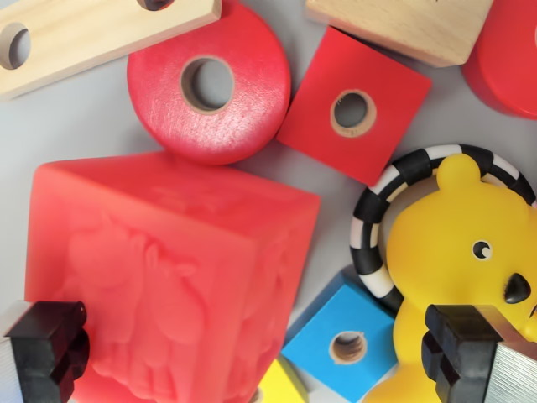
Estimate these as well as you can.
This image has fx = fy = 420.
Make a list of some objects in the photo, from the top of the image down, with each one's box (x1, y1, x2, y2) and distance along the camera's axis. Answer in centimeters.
- plain wooden block: [306, 0, 493, 67], 11.1 cm
- plain wooden block: [0, 0, 222, 100], 11.9 cm
- red wooden disc: [462, 0, 537, 119], 11.9 cm
- red wooden disc: [128, 1, 290, 165], 12.0 cm
- red wooden square block: [278, 28, 431, 186], 12.6 cm
- black and white ring: [350, 144, 537, 312], 13.3 cm
- red wooden square block: [26, 153, 319, 403], 8.9 cm
- yellow bear toy: [364, 154, 537, 403], 11.2 cm
- blue wooden square block: [283, 279, 397, 402], 15.5 cm
- yellow wooden block: [252, 357, 309, 403], 15.8 cm

